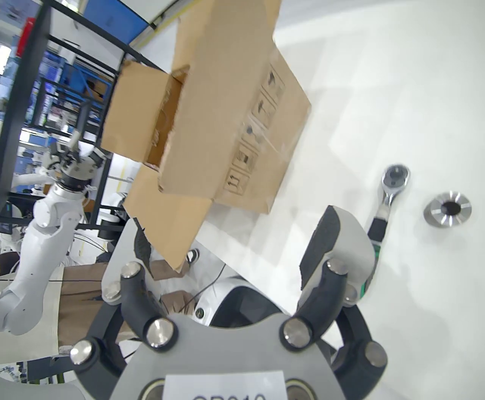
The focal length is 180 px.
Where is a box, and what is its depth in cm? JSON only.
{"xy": [243, 108], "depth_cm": 24.4}
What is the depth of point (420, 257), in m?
0.23
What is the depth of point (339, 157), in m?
0.31
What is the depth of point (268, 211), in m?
0.38
